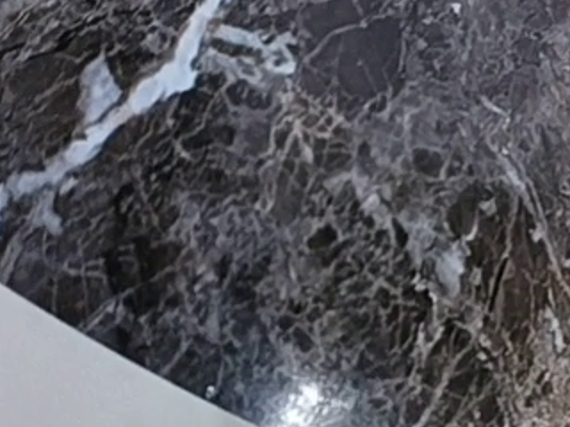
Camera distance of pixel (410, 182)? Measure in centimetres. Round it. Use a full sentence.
The camera sees pixel (410, 182) at a depth of 15 centimetres.
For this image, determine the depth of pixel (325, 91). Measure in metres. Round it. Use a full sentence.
Seen from the camera, pixel (325, 91) lies at a depth of 0.14 metres.
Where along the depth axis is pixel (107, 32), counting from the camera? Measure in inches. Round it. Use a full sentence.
The range from the camera to pixel (107, 32) is 5 inches.
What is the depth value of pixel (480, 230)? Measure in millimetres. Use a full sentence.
The camera is separated from pixel (480, 230) by 160 millimetres.
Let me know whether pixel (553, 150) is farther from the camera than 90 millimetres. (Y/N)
Y
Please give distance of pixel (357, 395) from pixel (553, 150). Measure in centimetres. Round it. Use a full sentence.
Pixel (357, 395) and pixel (553, 150) sit about 11 centimetres from each other.
